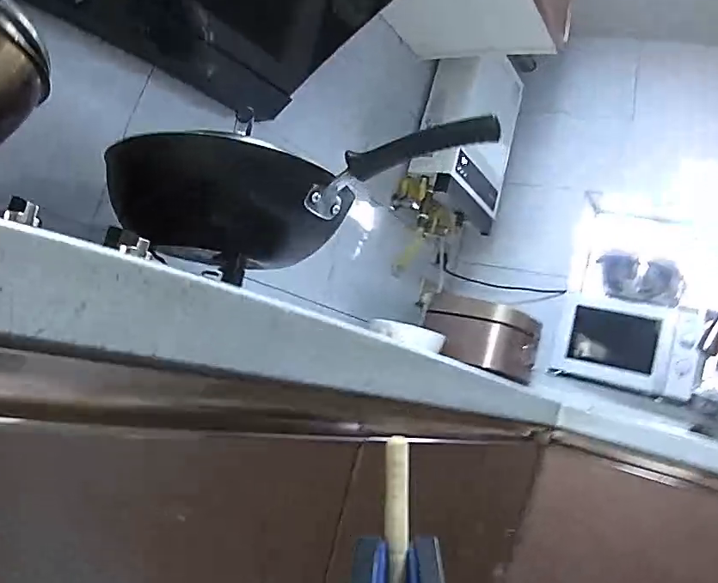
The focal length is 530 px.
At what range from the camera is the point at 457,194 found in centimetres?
136.8

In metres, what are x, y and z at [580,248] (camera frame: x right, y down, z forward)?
(0.658, -0.152, 1.497)

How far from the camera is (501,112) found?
4.942ft

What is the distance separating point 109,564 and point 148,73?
0.800 m

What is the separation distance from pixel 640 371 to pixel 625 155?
27.57 inches

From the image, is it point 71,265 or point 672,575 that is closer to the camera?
point 71,265

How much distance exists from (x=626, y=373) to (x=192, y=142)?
1.236 meters

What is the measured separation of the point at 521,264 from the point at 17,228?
5.030 ft

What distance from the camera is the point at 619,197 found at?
147.8cm

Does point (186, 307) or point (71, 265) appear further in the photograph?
point (186, 307)

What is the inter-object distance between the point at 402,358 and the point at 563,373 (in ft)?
3.731

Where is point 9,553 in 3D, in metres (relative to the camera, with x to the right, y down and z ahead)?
(-0.163, 0.106, 0.180)

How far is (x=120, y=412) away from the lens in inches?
9.16

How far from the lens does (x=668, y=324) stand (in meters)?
1.246

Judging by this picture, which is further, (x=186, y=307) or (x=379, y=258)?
(x=379, y=258)

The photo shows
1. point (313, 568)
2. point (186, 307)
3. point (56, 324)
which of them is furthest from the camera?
point (313, 568)

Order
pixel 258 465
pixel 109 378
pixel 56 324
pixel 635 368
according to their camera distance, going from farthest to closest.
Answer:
pixel 635 368, pixel 258 465, pixel 109 378, pixel 56 324

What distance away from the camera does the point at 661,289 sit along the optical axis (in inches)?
51.57

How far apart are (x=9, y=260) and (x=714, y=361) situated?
143.5cm

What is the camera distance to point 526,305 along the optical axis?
1533 millimetres

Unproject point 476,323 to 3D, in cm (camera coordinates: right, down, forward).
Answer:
(29.3, 7.5, 129.7)

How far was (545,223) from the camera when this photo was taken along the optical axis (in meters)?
1.576

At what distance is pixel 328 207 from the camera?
58.2cm
